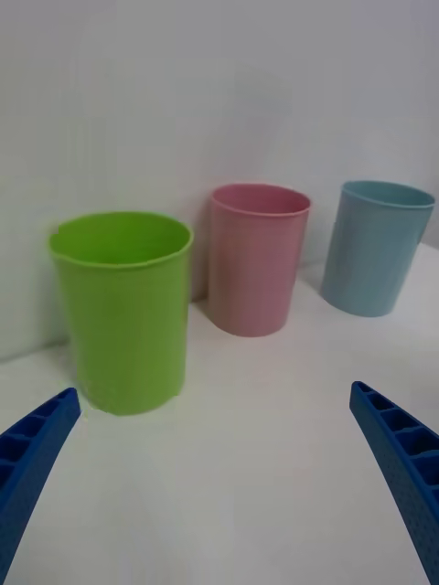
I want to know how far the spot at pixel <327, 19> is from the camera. 0.591 m.
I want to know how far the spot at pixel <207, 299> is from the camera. 0.717 m.
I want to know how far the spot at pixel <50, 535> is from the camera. 0.341 m.
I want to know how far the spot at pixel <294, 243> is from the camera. 0.550 m.
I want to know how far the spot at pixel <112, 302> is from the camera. 0.373 m.
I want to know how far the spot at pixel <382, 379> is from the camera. 0.533 m.
